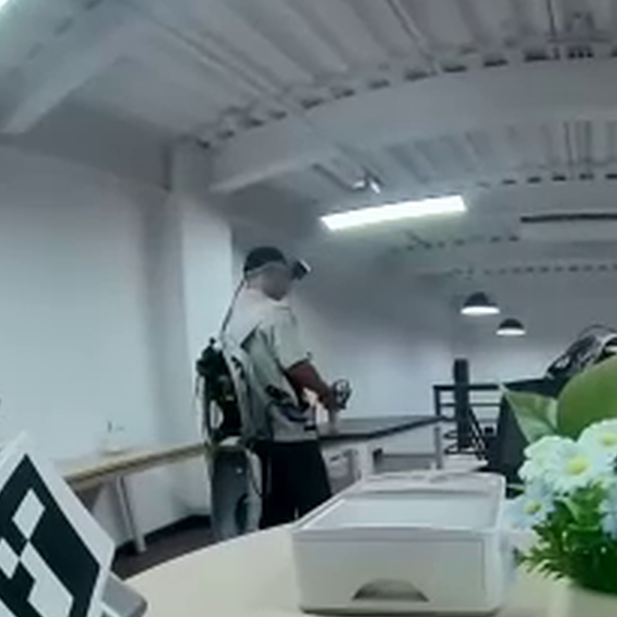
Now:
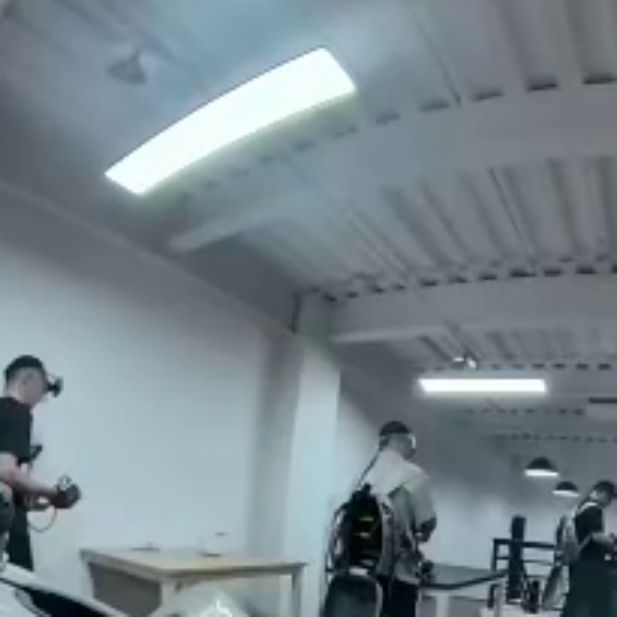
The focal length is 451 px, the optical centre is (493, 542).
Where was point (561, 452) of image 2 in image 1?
[500, 287]
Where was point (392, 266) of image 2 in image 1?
[264, 90]
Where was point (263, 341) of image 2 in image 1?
[134, 209]
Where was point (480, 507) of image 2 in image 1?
[418, 354]
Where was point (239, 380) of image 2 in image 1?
[115, 258]
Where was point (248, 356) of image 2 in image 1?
[120, 229]
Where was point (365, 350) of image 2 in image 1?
[252, 195]
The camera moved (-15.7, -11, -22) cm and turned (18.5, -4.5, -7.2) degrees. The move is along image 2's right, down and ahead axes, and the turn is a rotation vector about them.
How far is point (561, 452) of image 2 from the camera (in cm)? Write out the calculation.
Same point in image 1: (500, 287)
Lens distortion: too large to triangulate
Depth ≈ 538.0 cm
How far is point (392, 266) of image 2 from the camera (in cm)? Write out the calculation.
Same point in image 1: (264, 90)
Lens distortion: too large to triangulate
Depth ≈ 309.7 cm
